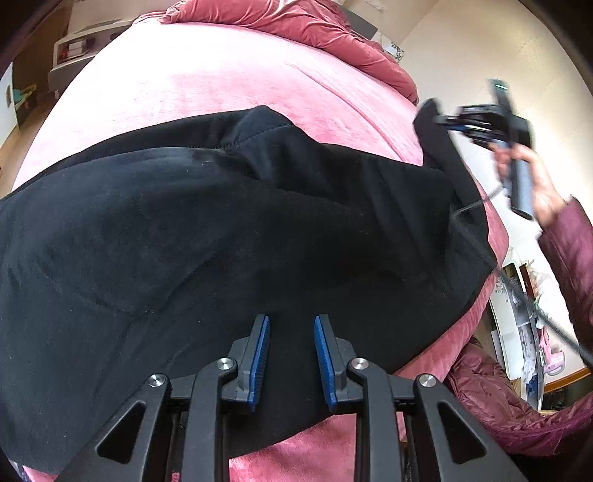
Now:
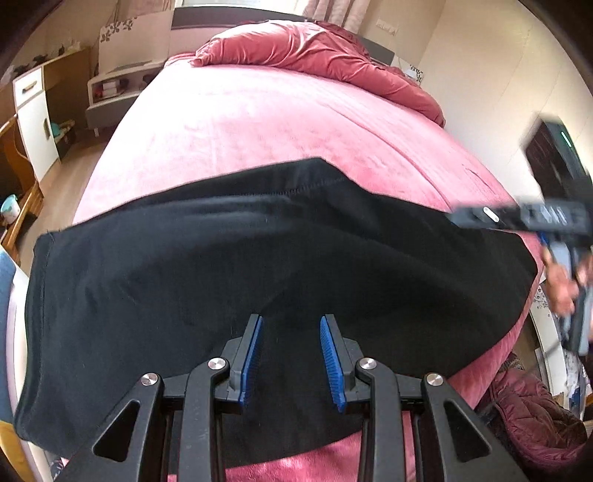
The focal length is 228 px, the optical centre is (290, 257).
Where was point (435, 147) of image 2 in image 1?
[406, 121]
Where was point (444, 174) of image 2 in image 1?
[412, 147]
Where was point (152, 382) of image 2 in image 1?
on the gripper
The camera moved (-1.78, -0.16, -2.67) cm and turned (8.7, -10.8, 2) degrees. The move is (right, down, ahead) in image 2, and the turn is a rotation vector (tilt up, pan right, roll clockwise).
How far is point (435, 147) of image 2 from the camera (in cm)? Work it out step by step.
In image 1: (406, 121)
Lens distortion: too large to triangulate
Depth by eye ≈ 57.8 cm
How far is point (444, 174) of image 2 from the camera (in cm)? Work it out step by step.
In image 1: (412, 147)
Lens distortion: too large to triangulate
Depth by eye ≈ 41.4 cm
